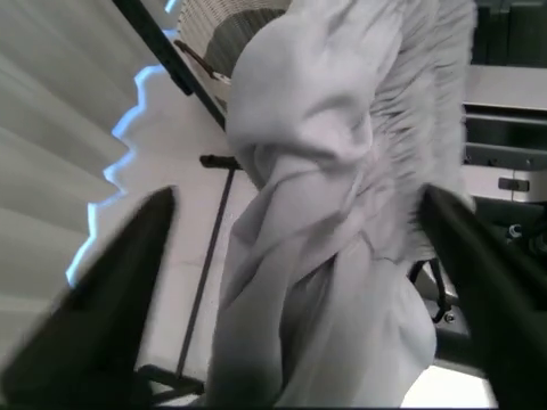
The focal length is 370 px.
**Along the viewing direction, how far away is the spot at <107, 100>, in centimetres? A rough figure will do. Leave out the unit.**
136

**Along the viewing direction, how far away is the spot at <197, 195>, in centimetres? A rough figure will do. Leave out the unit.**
129

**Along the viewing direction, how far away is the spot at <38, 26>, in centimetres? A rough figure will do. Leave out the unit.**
107

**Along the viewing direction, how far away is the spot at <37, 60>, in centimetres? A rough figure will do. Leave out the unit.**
107

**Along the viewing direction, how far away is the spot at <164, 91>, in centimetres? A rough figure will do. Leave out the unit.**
151

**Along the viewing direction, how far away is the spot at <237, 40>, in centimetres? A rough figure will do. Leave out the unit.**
118

